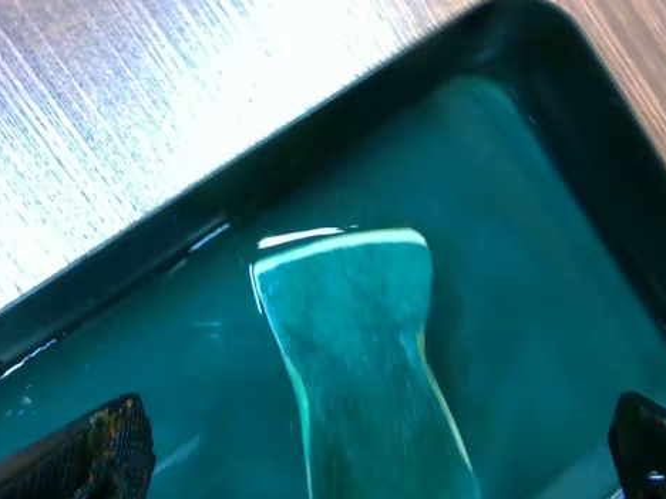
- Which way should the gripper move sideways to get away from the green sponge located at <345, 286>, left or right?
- Right
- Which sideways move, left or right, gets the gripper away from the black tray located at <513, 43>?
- Left
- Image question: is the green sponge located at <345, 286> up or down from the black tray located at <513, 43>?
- Down
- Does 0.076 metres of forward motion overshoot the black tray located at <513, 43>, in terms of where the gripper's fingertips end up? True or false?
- False
